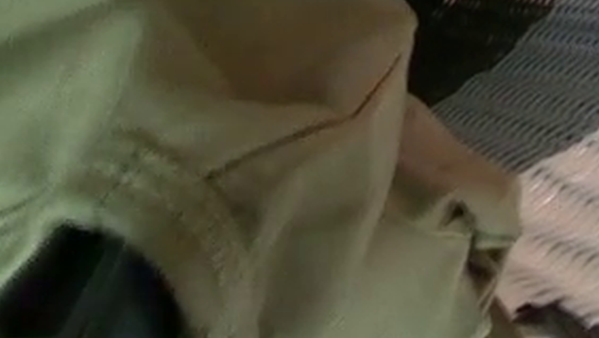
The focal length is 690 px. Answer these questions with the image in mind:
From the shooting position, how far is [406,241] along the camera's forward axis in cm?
16.5

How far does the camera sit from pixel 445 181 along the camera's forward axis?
6.62 inches

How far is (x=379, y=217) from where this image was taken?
163mm

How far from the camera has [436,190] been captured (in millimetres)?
166
